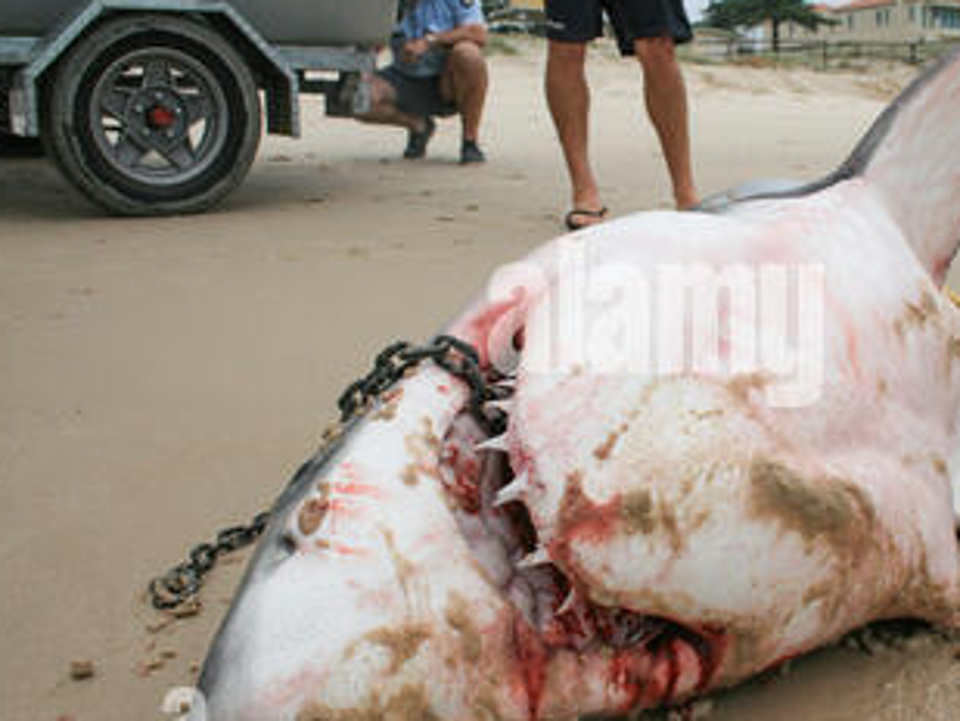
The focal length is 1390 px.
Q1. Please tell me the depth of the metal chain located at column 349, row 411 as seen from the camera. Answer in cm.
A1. approximately 218.0 cm

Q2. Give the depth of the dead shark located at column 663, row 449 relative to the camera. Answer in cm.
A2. approximately 187.1 cm

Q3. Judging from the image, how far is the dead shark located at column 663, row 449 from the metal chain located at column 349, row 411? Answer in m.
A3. approximately 0.582 m

